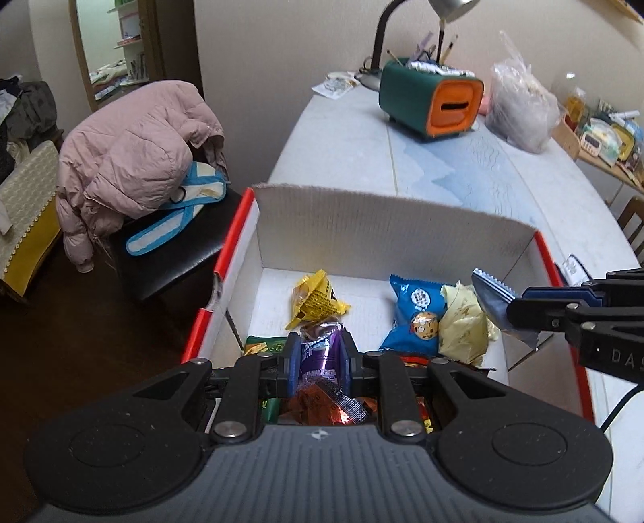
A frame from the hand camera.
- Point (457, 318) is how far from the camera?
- Approx. 9.2 in.
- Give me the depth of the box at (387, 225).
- Approx. 10.5 in.
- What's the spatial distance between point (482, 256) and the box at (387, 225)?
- Approx. 4.3 in.
